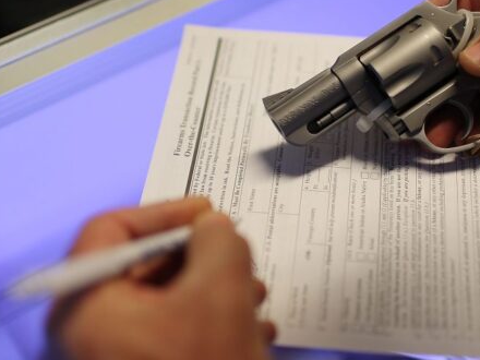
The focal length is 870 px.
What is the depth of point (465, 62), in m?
0.405
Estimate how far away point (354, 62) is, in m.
0.403
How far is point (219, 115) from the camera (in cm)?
44.6
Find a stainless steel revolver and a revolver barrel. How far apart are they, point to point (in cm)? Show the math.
Stainless steel revolver: pixel (436, 79), depth ≈ 40.8 cm
Revolver barrel: pixel (310, 108), depth ≈ 40.0 cm
Offset across the image ≈ 6.1 cm
Depth offset = 40.8 - 40.0 = 0.8 cm
Total distance = √(offset across the image² + depth offset²) = √(6.1² + 0.8²) = 6.2 cm
